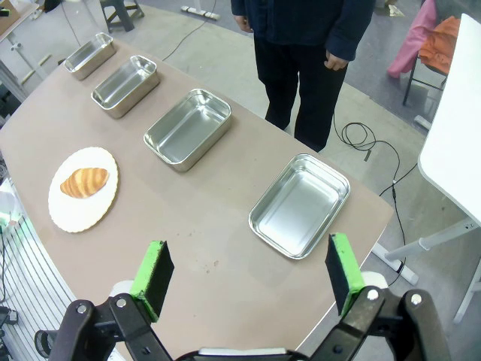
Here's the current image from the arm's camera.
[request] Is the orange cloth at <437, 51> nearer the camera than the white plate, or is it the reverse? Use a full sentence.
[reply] Of the orange cloth at <437, 51> and the white plate, the one in front from the camera's view is the white plate.
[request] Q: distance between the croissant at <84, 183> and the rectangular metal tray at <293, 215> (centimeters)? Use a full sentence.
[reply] The Euclidean distance from the croissant at <84, 183> to the rectangular metal tray at <293, 215> measures 47.3cm.
